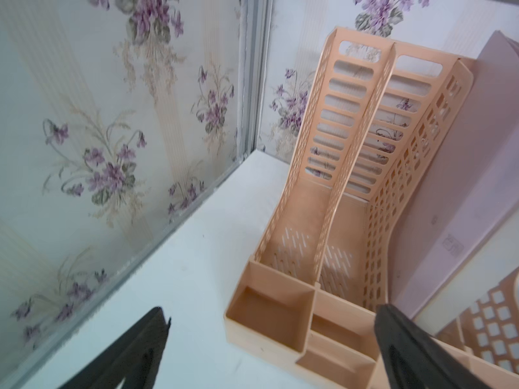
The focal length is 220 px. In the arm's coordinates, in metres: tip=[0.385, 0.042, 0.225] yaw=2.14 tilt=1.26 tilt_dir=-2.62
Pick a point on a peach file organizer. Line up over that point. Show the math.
Peach file organizer: pixel (310, 290)
Where the gripper would land: (243, 383)
Gap right in the image ≈ 0.062 m
Gap up in the image ≈ 0.067 m
Image right, in the arm's axes = (cos(yaw), sin(yaw)) = (cos(2.14), sin(2.14)) = (-0.539, 0.842)
Image up, in the arm's axes = (-sin(yaw), cos(yaw)) = (-0.842, -0.539)
Move = gap right × image right + gap up × image up = 0.062 × (-0.539, 0.842) + 0.067 × (-0.842, -0.539) = (-0.090, 0.016) m
Target = tip + move = (0.385, 0.042) + (-0.090, 0.016) = (0.295, 0.058) m
Length of the move = √((-0.090)² + 0.016²) = 0.091 m
Lined up before moving (within 0.02 m)? 0.091 ≥ 0.02, so no
